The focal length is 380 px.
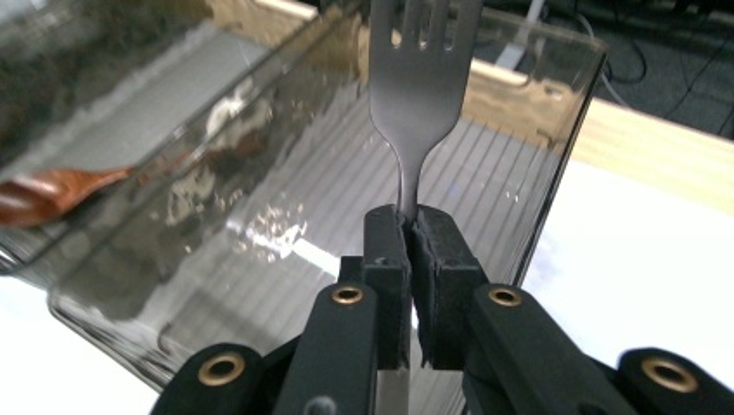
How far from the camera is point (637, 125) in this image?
30.1cm

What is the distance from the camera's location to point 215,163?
21.0 centimetres

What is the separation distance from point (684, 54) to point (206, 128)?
1.727m

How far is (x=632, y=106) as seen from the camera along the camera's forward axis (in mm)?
1208

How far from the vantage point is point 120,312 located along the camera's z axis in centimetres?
20.1

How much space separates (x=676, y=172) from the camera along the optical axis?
0.276 metres

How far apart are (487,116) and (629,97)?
4.148 ft

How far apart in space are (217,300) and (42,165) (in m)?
0.186

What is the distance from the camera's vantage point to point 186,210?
0.677 ft

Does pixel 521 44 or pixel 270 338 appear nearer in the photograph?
pixel 270 338

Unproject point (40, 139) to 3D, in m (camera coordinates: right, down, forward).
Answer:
(-0.247, -0.052, 0.283)

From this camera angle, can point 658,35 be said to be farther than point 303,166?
Yes

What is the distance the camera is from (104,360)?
0.655ft

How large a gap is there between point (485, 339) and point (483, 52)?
0.782 feet

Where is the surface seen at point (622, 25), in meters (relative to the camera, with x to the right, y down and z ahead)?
(0.974, -0.697, 1.422)

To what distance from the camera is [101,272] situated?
0.178 metres

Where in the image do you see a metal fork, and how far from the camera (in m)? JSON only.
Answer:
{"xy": [423, 78], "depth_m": 0.089}
